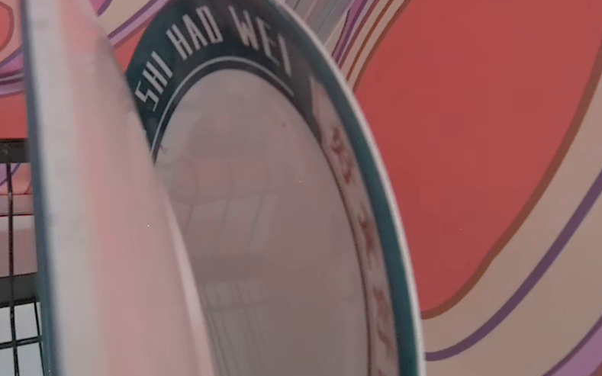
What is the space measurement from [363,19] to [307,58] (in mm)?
280

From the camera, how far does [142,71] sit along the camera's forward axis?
8.04 inches

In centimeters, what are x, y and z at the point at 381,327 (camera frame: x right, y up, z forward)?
(1.6, -2.7, 11.4)

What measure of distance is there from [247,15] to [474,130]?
0.660 feet

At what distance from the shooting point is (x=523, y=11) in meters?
0.288

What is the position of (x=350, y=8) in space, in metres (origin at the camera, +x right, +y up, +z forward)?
(0.033, 0.125, 0.398)

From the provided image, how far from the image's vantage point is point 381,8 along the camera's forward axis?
14.64 inches

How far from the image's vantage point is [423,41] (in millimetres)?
340

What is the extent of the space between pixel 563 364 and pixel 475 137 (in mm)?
113

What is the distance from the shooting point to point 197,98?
181 millimetres

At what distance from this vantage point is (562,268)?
0.273 m

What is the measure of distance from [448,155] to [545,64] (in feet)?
0.227

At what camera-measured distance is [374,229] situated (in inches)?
4.24

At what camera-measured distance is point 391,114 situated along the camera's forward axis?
364 mm

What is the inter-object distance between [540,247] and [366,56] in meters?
0.170

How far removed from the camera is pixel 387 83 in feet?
1.203

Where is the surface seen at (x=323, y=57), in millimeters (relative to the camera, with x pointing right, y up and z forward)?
(4, 27, 117)
